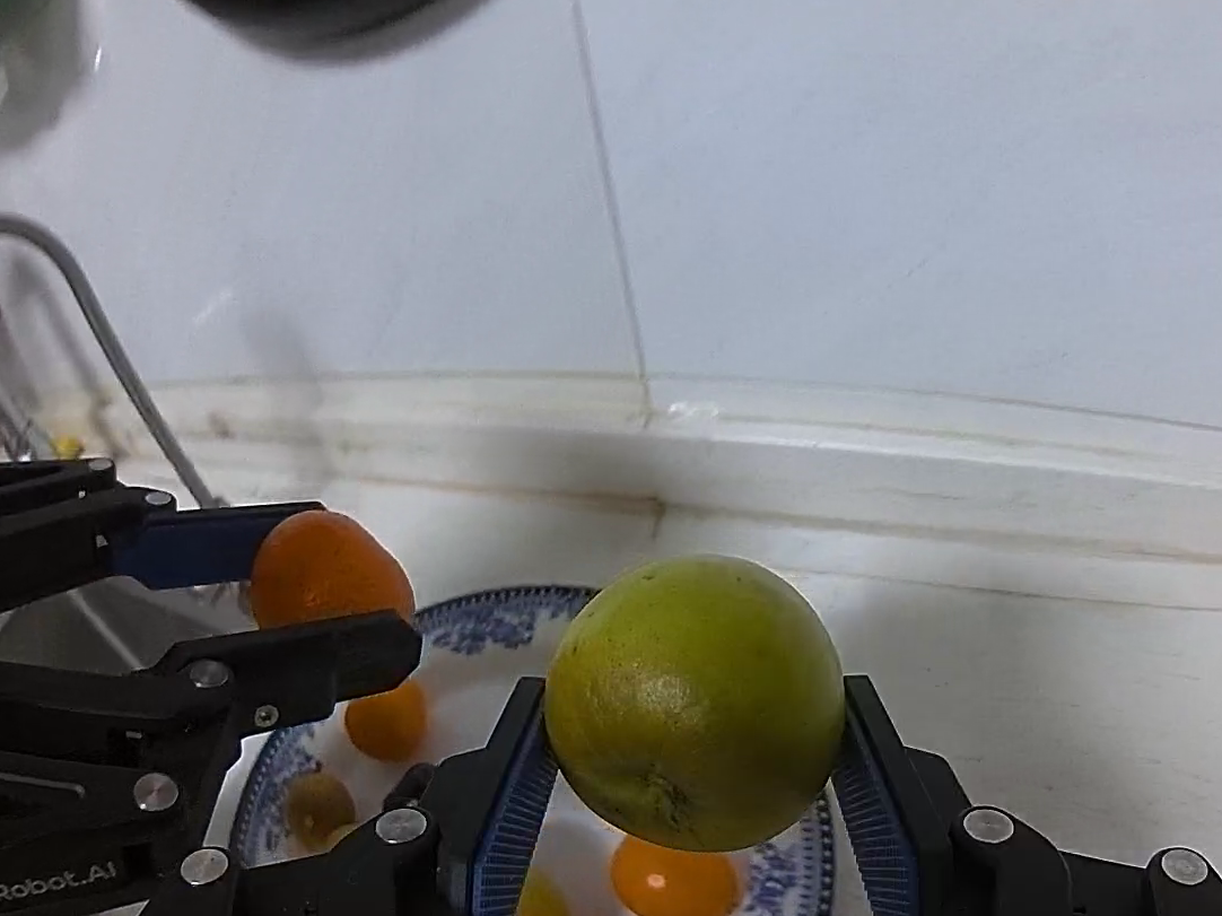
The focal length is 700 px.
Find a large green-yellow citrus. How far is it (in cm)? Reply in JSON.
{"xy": [691, 694], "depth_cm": 9.3}
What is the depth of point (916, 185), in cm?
20.6
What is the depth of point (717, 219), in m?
0.23
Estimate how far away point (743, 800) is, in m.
0.09
